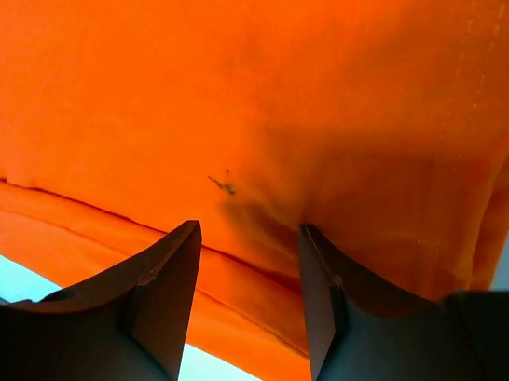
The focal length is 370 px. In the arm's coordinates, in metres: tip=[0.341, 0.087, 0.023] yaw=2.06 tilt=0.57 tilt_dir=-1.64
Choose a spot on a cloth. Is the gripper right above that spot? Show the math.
Cloth: pixel (366, 102)
Where the gripper would land: (259, 221)
Error right in the image ≈ 0.036 m
Error up in the image ≈ 0.059 m
Image right, in the arm's axes = (cos(yaw), sin(yaw)) = (cos(2.06), sin(2.06)) = (-0.470, 0.883)
Image up, in the arm's axes = (-sin(yaw), cos(yaw)) = (-0.883, -0.470)
Move = error right · image right + error up · image up = 0.036 · (-0.470, 0.883) + 0.059 · (-0.883, -0.470) = (-0.069, 0.004) m
Goal = tip + move = (0.341, 0.087) + (-0.069, 0.004) = (0.272, 0.091) m
Distance to move = √((-0.069)² + 0.004²) = 0.069 m
Lined up (within 0.02 m)? 0.069 ≥ 0.02, so no
